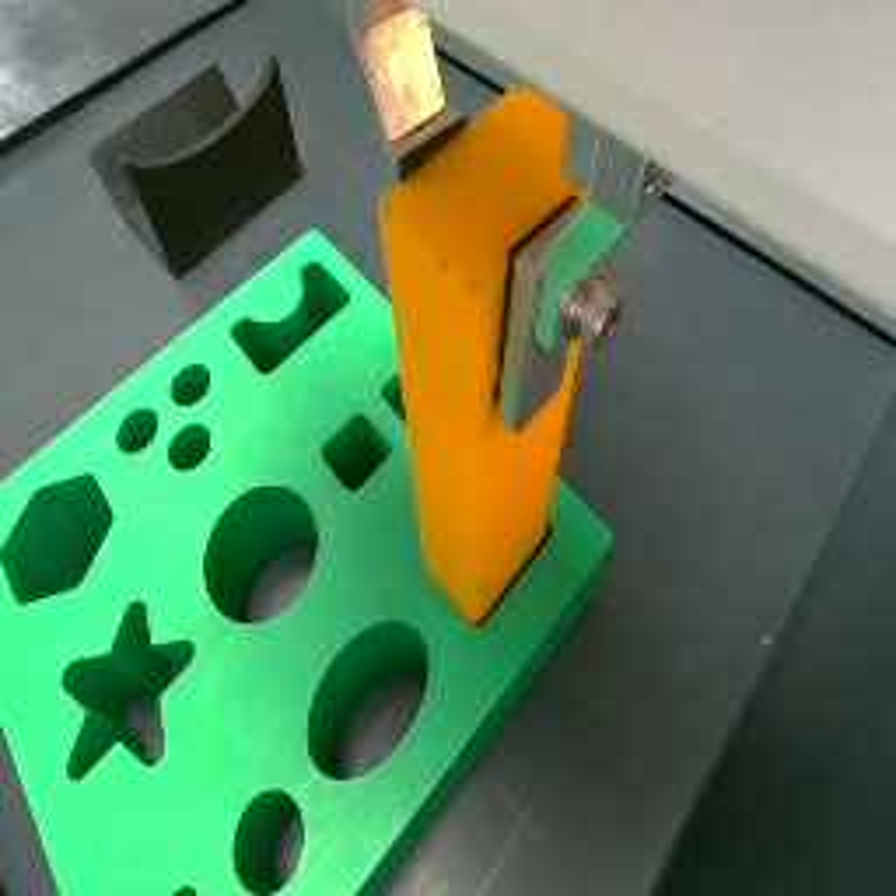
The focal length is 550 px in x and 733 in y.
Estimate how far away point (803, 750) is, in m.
0.205
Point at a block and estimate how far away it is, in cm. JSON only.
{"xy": [166, 726], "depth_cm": 22.0}
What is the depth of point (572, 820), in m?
0.240
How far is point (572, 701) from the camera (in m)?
0.262
